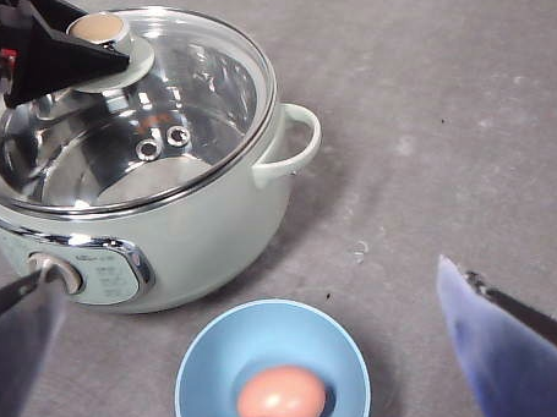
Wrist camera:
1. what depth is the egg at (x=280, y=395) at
Roughly 0.365 metres.
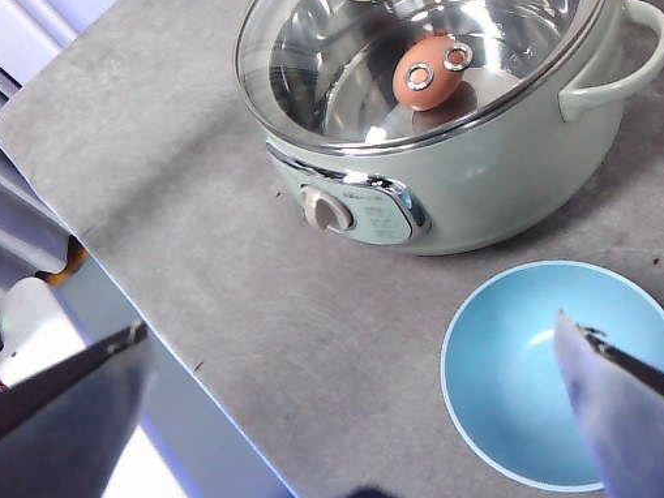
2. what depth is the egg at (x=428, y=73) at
Roughly 0.331 metres.
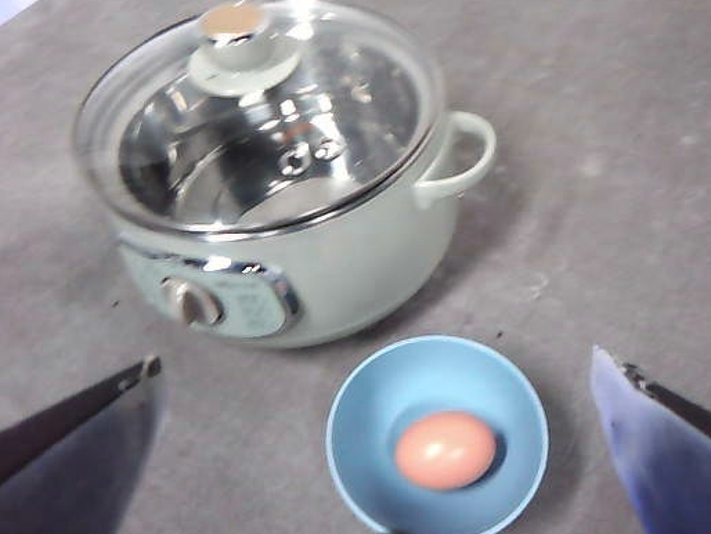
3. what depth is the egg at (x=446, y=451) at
Roughly 0.354 metres.
